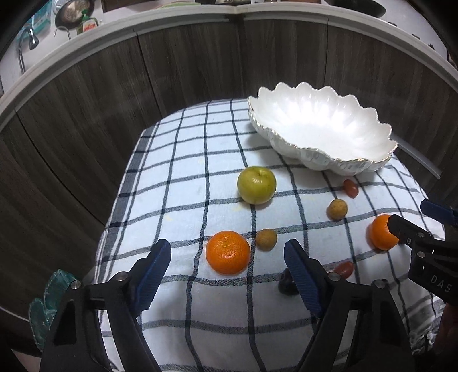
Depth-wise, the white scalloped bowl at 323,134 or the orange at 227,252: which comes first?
The orange is nearer the lens.
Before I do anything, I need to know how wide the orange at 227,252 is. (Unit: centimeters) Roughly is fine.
Just about 4 centimeters.
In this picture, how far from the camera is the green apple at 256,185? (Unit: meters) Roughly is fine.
Its depth is about 0.19 meters.
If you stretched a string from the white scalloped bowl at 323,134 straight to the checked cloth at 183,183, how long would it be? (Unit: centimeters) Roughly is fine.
~28 centimeters
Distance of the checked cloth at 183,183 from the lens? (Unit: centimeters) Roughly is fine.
Roughly 26 centimeters from the viewpoint.
